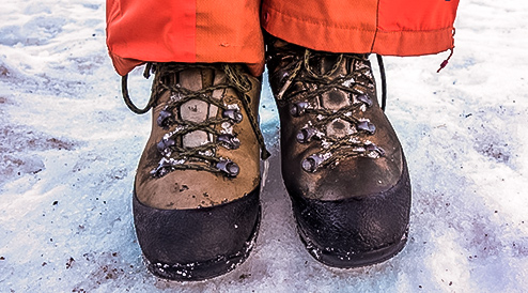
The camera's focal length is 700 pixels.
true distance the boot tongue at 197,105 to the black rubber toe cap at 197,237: 14.2 cm.
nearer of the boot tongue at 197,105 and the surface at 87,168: The boot tongue at 197,105.
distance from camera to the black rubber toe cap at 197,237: 61.8 cm.
